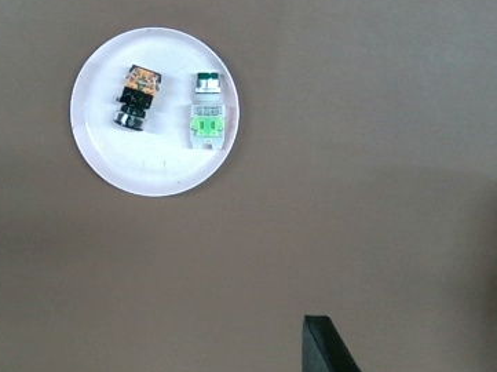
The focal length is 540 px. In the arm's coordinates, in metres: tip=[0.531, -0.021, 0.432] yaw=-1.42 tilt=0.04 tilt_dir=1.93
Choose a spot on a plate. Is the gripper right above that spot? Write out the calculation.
Plate: at (152, 163)
Spot straight below the gripper: (190, 146)
Error right in the image ≈ -0.043 m
Error up in the image ≈ -0.019 m
Image right, in the arm's axes = (cos(yaw), sin(yaw)) = (cos(-1.42), sin(-1.42)) = (0.150, -0.989)
Image up, in the arm's axes = (-sin(yaw), cos(yaw)) = (0.989, 0.150)
Move = error right × image right + error up × image up = -0.043 × (0.150, -0.989) + (-0.019) × (0.989, 0.150) = (-0.025, 0.040) m
Goal = tip + move = (0.531, -0.021) + (-0.025, 0.040) = (0.506, 0.019) m
Distance to move = √((-0.025)² + 0.040²) = 0.047 m
Lined up (within 0.02 m)? 0.047 ≥ 0.02, so no
